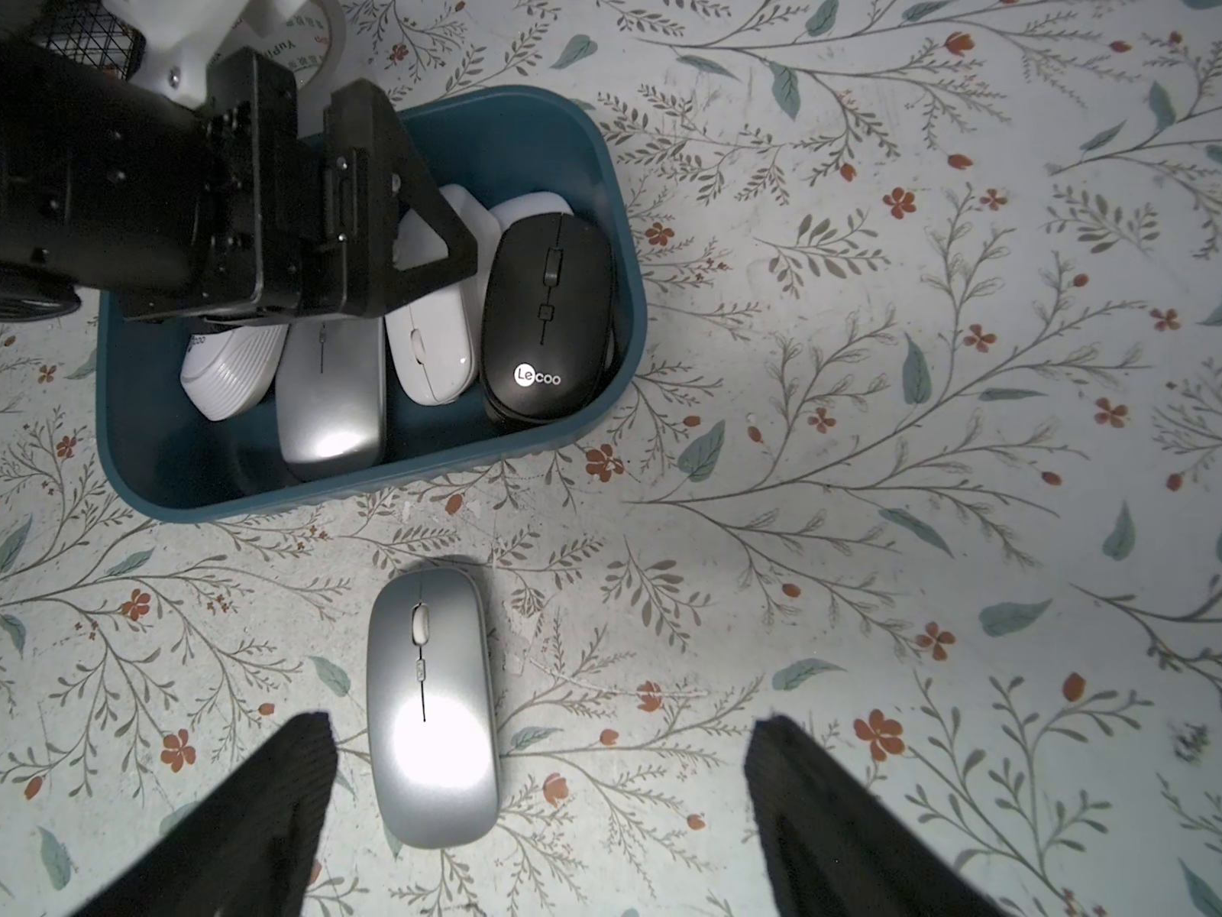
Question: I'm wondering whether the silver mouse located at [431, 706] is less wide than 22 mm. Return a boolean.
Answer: False

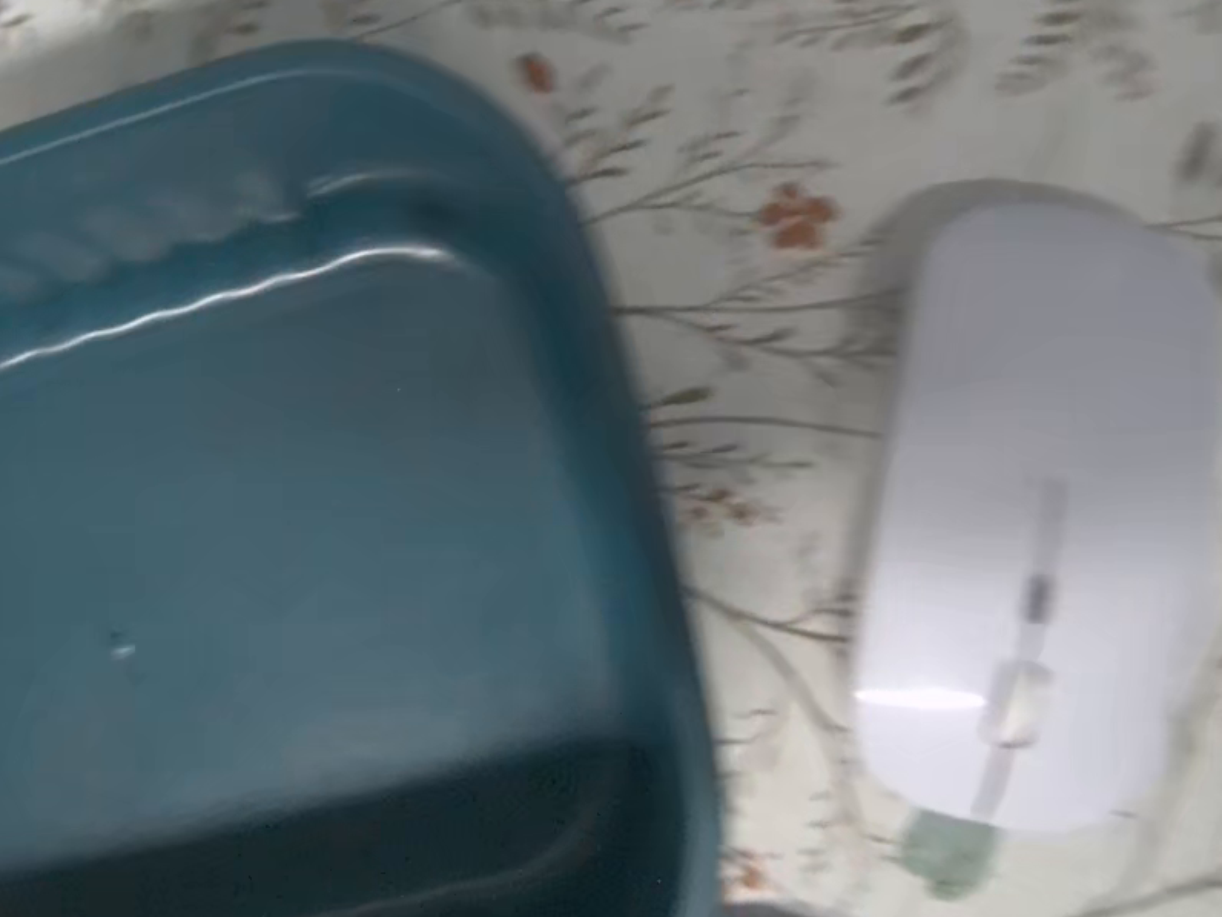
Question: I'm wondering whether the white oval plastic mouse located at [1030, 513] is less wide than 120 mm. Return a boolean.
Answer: True

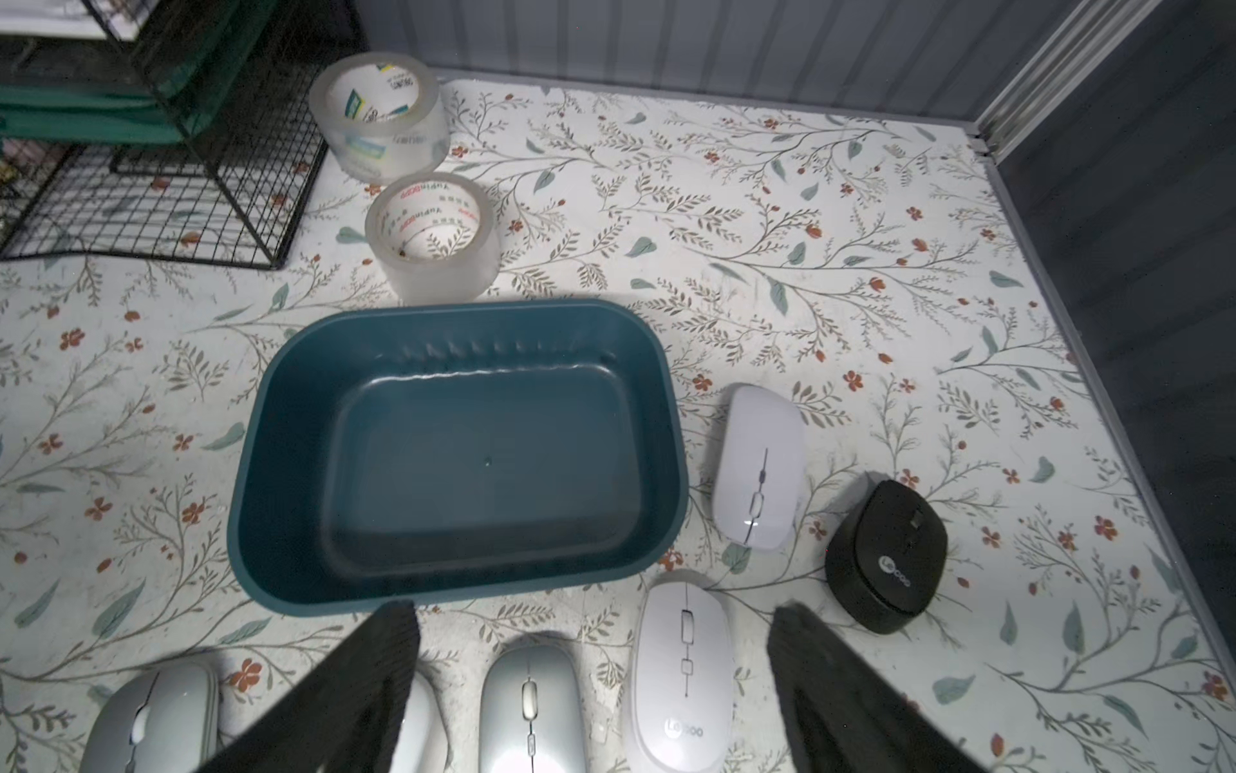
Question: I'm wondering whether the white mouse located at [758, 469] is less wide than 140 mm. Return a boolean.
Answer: True

